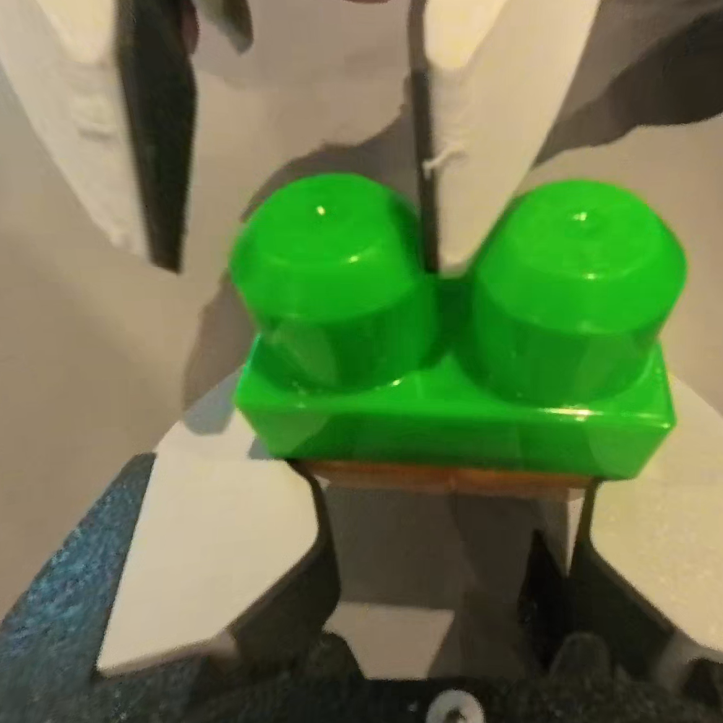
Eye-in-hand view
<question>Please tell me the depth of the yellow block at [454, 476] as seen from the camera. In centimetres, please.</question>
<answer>I'd estimate 8.8 cm.</answer>
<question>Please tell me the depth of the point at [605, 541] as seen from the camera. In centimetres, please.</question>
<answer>I'd estimate 6.6 cm.</answer>
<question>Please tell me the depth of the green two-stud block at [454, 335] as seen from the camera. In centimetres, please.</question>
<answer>I'd estimate 7.3 cm.</answer>
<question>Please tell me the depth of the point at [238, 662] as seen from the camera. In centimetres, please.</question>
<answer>I'd estimate 6.6 cm.</answer>
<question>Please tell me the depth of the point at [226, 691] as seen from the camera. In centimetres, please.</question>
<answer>I'd estimate 6.6 cm.</answer>
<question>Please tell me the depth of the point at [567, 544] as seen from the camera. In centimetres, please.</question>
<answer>I'd estimate 16.7 cm.</answer>
